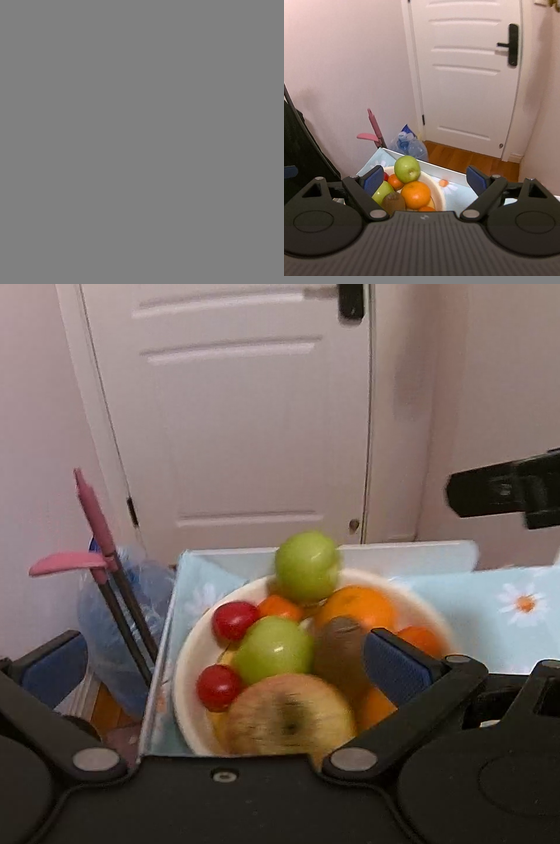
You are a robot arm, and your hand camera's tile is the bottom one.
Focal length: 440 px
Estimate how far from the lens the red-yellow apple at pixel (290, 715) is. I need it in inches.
approximately 8.8 inches

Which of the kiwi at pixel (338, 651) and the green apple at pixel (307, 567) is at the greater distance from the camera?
the green apple

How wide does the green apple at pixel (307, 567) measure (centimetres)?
approximately 5.0 centimetres

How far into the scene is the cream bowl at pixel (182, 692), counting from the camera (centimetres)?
approximately 28.2 centimetres

